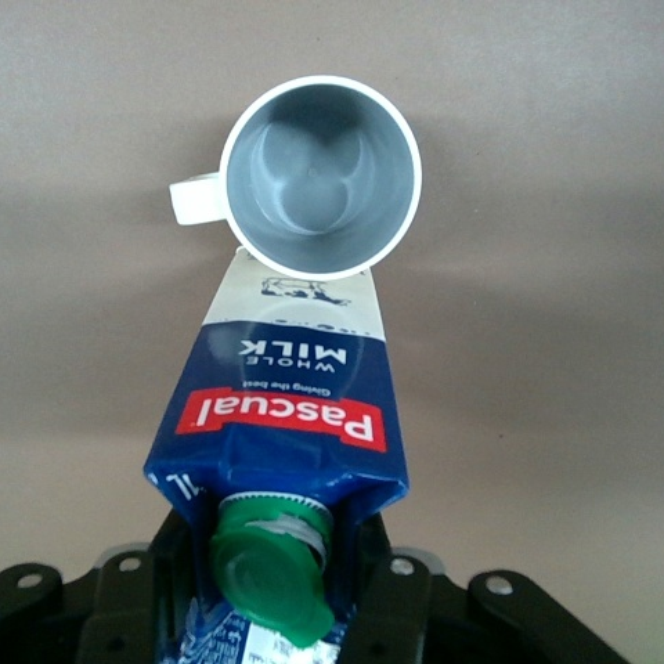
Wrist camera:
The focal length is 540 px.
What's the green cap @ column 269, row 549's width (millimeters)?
Probably around 27 mm.
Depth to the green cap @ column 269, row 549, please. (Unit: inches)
About 5.0 in.
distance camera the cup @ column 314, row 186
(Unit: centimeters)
About 30.8 cm from the camera.
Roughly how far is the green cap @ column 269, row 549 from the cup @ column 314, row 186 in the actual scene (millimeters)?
About 228 mm.
